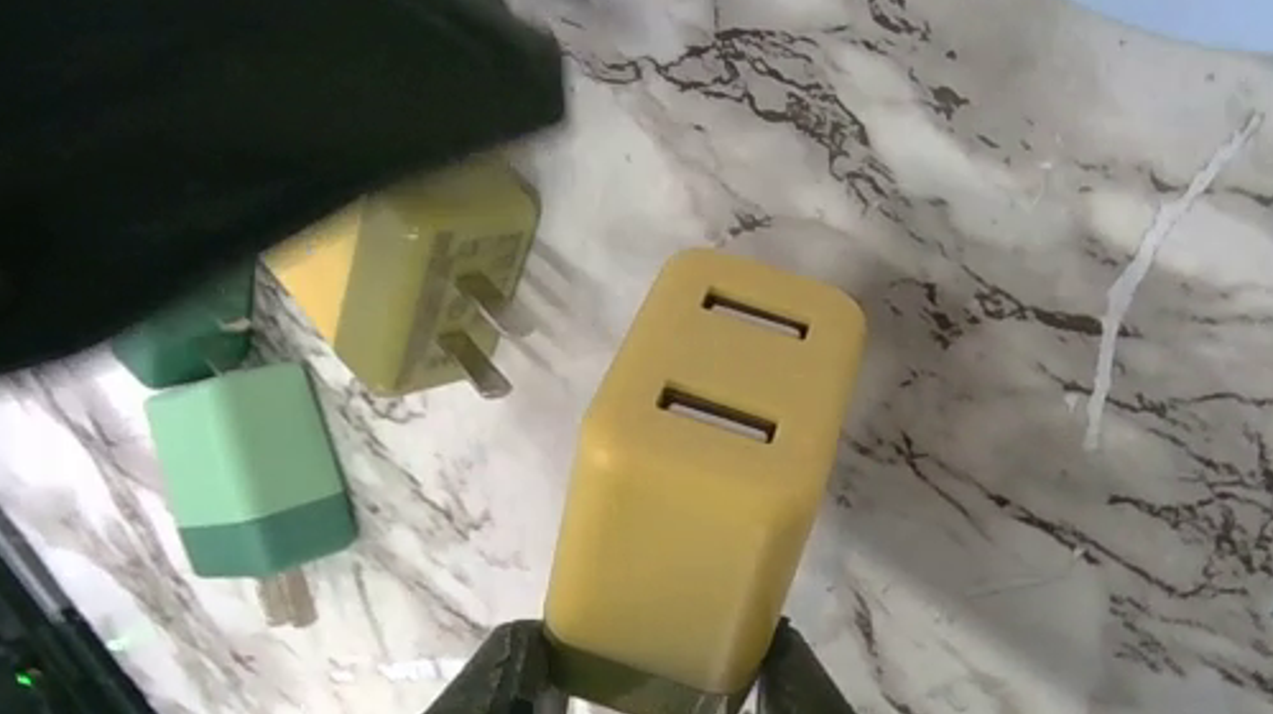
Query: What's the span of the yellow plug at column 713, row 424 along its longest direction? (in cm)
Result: approximately 5.7 cm
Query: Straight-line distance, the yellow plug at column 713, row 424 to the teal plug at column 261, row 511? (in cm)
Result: approximately 16.3 cm
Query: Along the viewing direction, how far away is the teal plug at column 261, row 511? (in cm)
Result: approximately 24.8 cm
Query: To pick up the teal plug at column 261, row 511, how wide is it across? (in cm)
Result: approximately 4.1 cm
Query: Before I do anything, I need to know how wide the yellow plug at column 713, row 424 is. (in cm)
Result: approximately 2.6 cm
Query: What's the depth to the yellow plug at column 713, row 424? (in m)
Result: approximately 0.120 m
